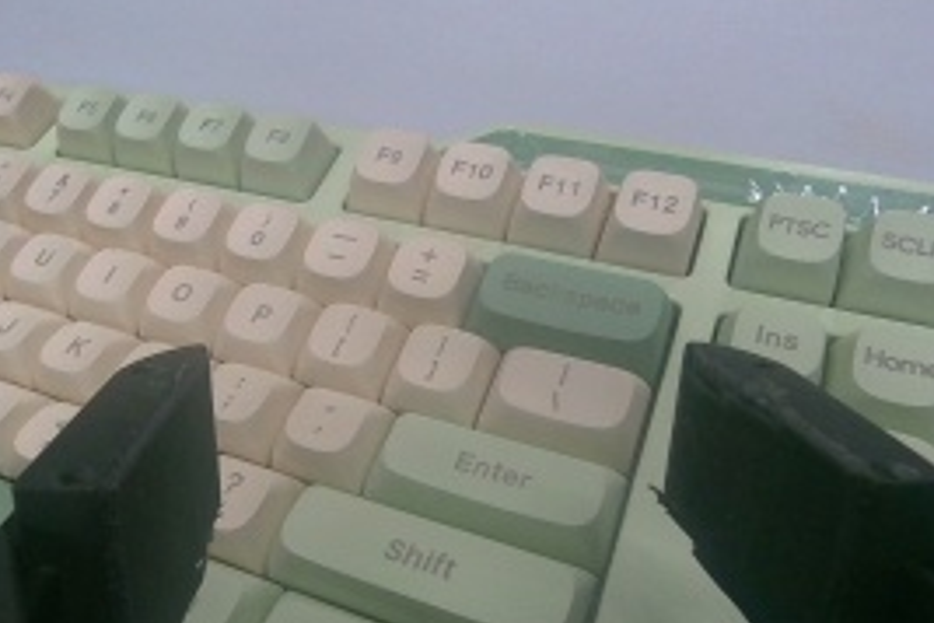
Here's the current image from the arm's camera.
(1) How much is the width of the Enter key located at (498, 484)? Give it in m. Format: JSON
Solution: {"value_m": 0.016}
(2) What length does the Enter key located at (498, 484) have? Give it in m. Format: JSON
Solution: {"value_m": 0.039}
